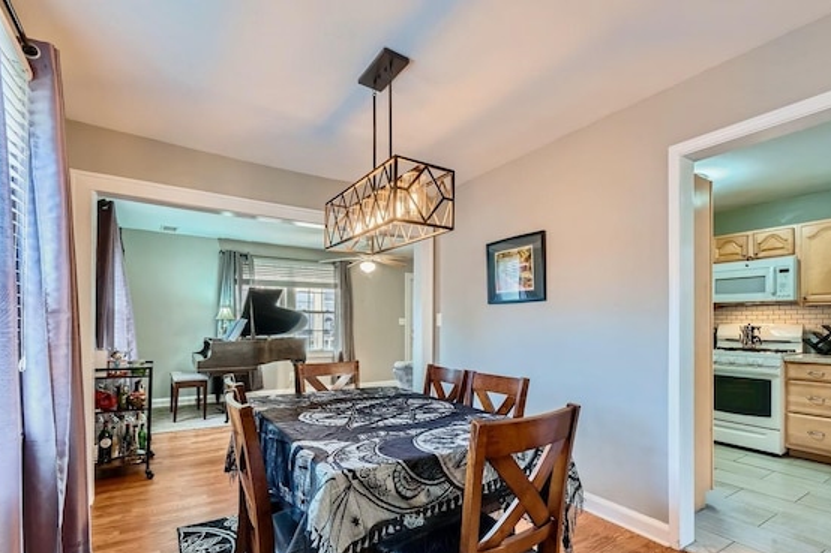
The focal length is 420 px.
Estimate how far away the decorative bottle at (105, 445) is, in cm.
317.8
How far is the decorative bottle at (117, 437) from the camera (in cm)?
325.0
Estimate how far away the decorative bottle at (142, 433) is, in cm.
337.1
